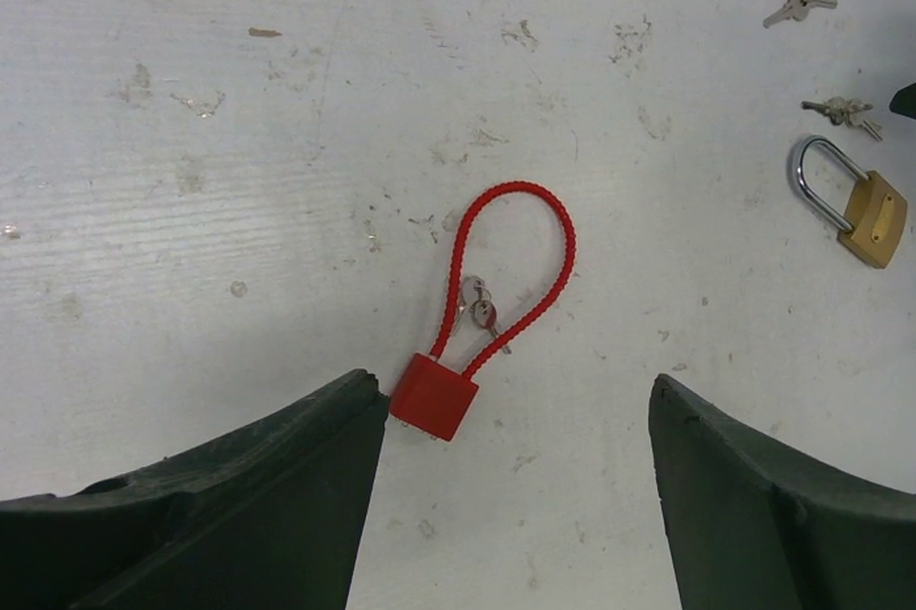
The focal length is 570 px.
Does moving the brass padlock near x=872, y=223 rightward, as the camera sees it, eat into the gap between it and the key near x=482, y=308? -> no
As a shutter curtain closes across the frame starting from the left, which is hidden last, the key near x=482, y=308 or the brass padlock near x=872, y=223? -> the brass padlock
